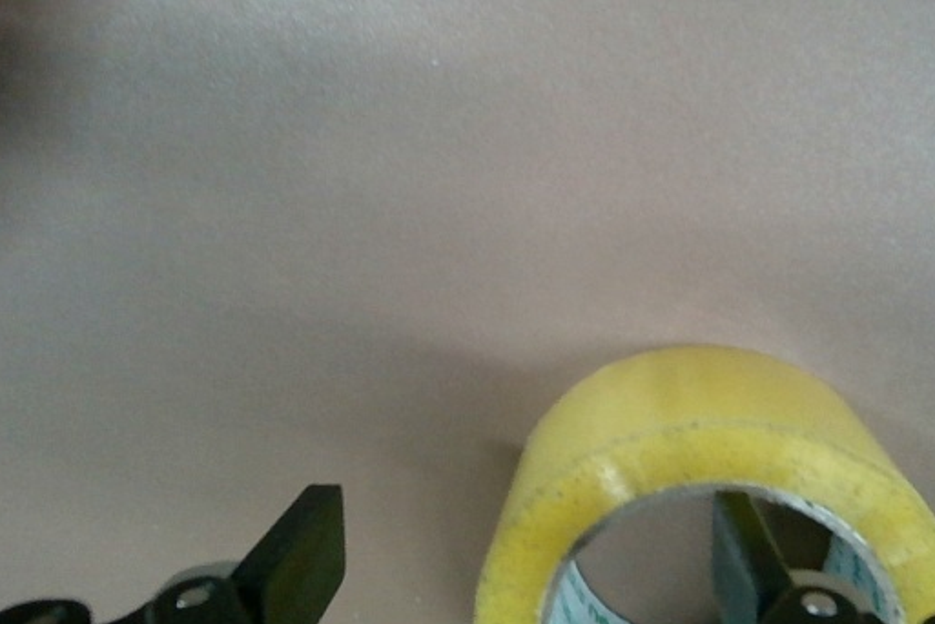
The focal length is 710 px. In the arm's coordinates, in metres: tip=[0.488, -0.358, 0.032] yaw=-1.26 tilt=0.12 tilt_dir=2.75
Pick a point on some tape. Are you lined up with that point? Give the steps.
Tape: pixel (686, 420)
Spot straight below the gripper: (528, 536)
Gap right in the picture: about 0.034 m
Gap up in the picture: about 0.035 m
Picture right, in the arm's axes = (cos(yaw), sin(yaw)) = (cos(-1.26), sin(-1.26)) = (0.306, -0.952)
Picture up, in the arm's axes = (-sin(yaw), cos(yaw)) = (0.952, 0.306)
Move = gap right * picture right + gap up * picture up = 0.034 * (0.306, -0.952) + 0.035 * (0.952, 0.306) = (0.044, -0.022) m
New position = tip + move = (0.488, -0.358) + (0.044, -0.022) = (0.532, -0.380) m
Distance to move = sqrt(0.044^2 + (-0.022)^2) = 0.049 m
Lined up (within 0.02 m)? 0.049 >= 0.02, so no
